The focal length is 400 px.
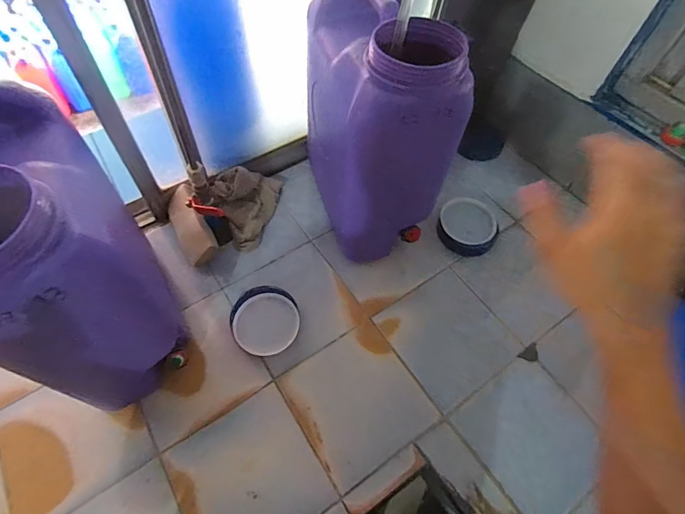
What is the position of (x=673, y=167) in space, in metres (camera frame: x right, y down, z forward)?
(0.604, -0.166, 0.755)

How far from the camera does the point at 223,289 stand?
0.768m

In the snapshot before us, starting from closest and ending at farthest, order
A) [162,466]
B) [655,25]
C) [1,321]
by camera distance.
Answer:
1. [1,321]
2. [162,466]
3. [655,25]

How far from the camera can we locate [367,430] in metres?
0.666

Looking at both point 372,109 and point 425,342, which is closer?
point 372,109

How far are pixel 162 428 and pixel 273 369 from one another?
0.619 ft

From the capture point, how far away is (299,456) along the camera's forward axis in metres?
0.636

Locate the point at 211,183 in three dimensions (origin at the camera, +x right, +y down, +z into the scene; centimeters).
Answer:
(-27.0, -15.2, 81.3)

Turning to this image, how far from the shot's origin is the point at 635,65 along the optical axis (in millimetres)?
748

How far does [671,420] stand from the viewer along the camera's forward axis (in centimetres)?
65.1

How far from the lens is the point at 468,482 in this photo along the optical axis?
24.88 inches

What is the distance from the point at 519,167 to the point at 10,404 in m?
1.088

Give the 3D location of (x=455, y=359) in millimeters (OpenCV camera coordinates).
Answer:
(195, 176, 722)

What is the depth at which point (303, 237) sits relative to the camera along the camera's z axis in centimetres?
84.5

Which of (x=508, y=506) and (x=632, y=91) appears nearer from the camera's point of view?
(x=508, y=506)

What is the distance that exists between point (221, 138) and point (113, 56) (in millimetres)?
215

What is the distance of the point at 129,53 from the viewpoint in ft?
2.017

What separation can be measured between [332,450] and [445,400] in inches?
7.92

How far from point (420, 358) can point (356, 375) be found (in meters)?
0.116

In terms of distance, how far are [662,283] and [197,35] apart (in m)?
0.935

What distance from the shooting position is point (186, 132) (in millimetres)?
690

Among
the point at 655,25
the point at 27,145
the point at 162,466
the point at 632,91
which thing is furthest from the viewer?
the point at 632,91

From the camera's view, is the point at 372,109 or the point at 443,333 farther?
the point at 443,333
